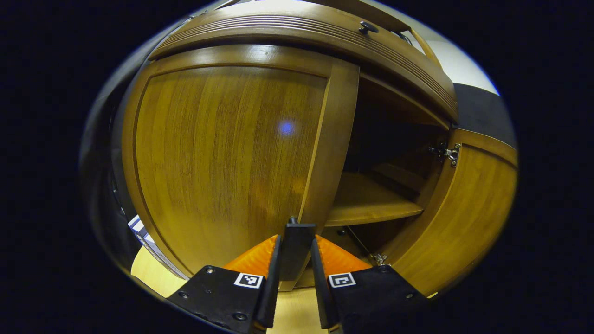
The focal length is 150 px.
camera depth of the spot at (248, 124) (inches)	4.6
camera-to-spot at (294, 90) distance (inches)	4.5
farther from viewpoint the spot at (291, 211) vs the spot at (404, 152)	spot at (404, 152)
nearest pick (the spot at (390, 200), the spot at (184, 217))	spot at (184, 217)
camera depth of the spot at (277, 107) (inches)	4.6
distance between the spot at (390, 200) and the spot at (248, 124) (inches)	12.4
distance between the spot at (291, 211) and the spot at (404, 152) (inches)	13.8
